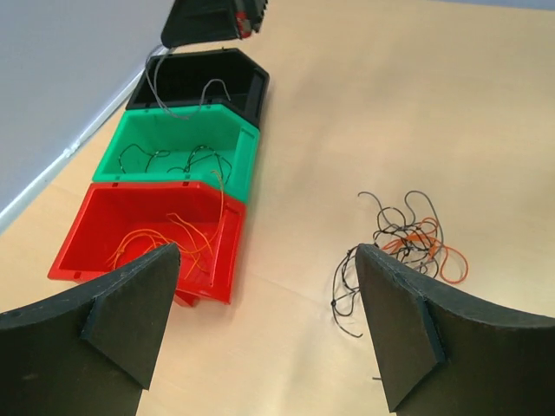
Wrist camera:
> How far from the camera would you say the black bin at pixel (252,82) is? Reply in plain English.
The black bin at pixel (252,82) appears at a camera distance of 49.5 cm.
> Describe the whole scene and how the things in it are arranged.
A pale wooden-looking table holds a row of three open bins, with a black one at the back, a green one in the middle and a red one in front. Thin cable-like strands lie in the bins, and a tangle of dark and orange ones rests on the table to the right. Two dark gripper fingers reach in from the bottom of the view, and another dark device hangs over the black bin.
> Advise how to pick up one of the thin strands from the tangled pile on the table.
Pinch one loose end and lift slowly.
> Estimate how far the black bin at pixel (252,82) lies from the point at (173,86) in the physical scene. Reply in plain English.
A string stretched from the point at (173,86) to the black bin at pixel (252,82) would measure 14.0 cm.
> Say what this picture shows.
A gripper's view of a table where thin, cable-like strands are being sorted by colour into bins, with a tangled pile of them still on the tabletop.
> i need the depth for the point at (193,384)
Reply in plain English.
Along the camera's viewing axis, the point at (193,384) is 33.7 cm out.
> Who's farther from the camera here, the point at (531,108) or the point at (430,380)? Reply in plain English.
Comparing the point at (430,380) and the point at (531,108), the more distant object is the point at (531,108).
